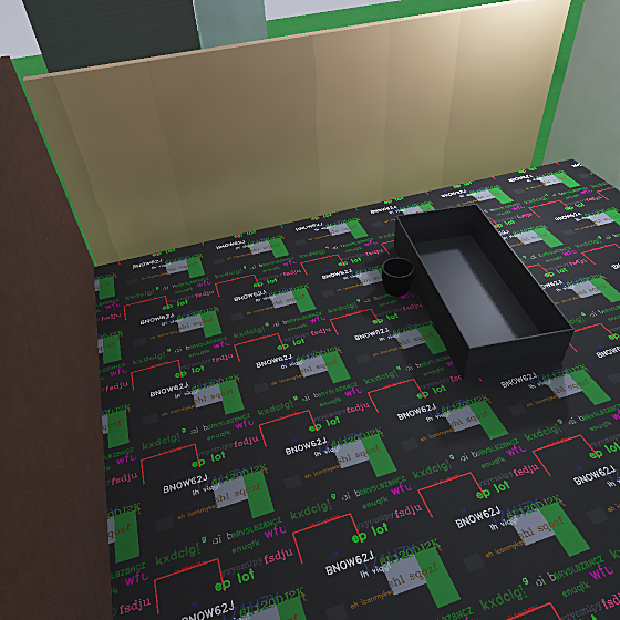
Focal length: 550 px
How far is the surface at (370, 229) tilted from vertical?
90°
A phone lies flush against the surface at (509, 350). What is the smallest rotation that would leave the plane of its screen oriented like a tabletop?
90°
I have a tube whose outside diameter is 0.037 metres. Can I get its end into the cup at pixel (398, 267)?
yes
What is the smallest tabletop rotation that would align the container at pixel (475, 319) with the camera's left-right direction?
79°
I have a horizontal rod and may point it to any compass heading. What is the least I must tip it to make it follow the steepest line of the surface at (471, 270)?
0°
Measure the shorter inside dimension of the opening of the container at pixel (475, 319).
0.161 metres
